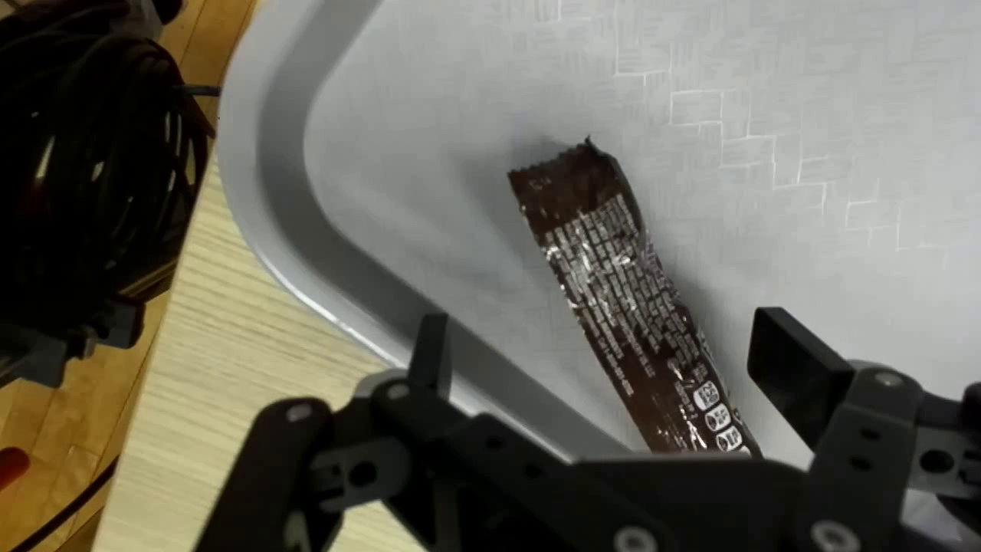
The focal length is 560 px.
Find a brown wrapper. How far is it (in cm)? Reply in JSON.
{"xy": [577, 202], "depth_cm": 14.9}
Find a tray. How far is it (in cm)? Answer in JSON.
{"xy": [782, 112], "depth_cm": 17.3}
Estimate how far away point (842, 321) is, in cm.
19.3
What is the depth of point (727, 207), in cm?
18.1
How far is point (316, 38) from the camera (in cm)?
15.8
